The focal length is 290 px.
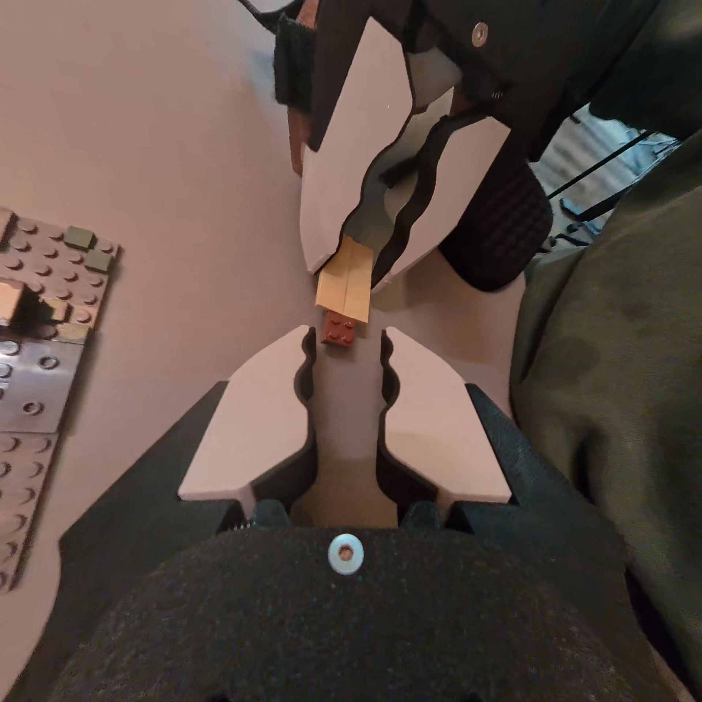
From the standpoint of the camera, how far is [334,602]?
4.4cm

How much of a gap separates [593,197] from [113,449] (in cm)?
326.2

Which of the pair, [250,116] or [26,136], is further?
[250,116]

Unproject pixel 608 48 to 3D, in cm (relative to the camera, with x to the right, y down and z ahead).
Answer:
(19.6, -23.0, 22.4)

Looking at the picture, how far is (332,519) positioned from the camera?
14.6 cm

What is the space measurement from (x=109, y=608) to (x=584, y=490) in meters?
0.258

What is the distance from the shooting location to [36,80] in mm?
132

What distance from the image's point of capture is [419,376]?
9.6 centimetres

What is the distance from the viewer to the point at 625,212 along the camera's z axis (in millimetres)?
233

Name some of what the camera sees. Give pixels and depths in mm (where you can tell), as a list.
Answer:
- dark green cloth (607, 379): 198 mm
- brown brick (339, 332): 153 mm
- black mesh chair (501, 236)

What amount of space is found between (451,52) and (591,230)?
2.726 m

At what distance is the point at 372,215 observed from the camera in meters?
0.210

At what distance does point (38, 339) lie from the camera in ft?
0.354

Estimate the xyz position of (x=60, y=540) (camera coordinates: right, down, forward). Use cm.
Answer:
(-10.1, 6.6, 10.2)

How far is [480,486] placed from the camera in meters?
0.064

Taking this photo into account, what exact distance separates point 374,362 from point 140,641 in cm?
15.1

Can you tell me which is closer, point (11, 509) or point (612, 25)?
point (11, 509)

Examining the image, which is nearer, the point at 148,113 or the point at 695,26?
the point at 148,113
